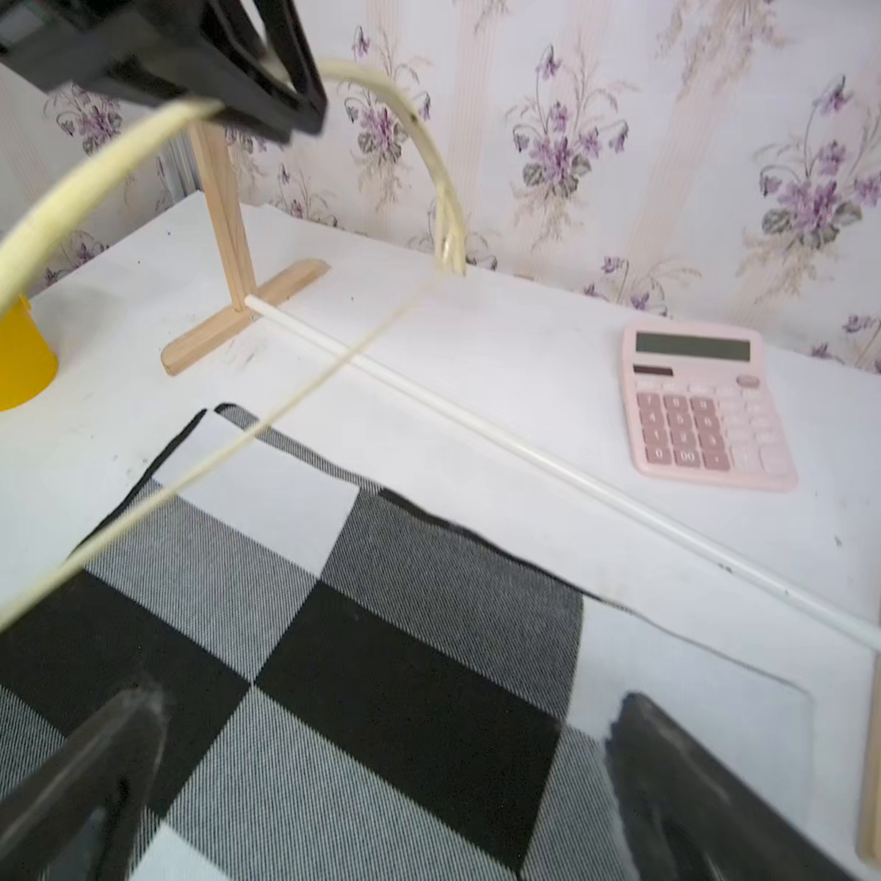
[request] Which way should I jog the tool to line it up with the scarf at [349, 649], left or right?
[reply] left
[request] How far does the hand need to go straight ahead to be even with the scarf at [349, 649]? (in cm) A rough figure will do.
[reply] around 16 centimeters
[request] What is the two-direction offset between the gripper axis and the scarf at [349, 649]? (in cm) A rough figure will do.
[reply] 2 centimeters to the left, then 16 centimeters down
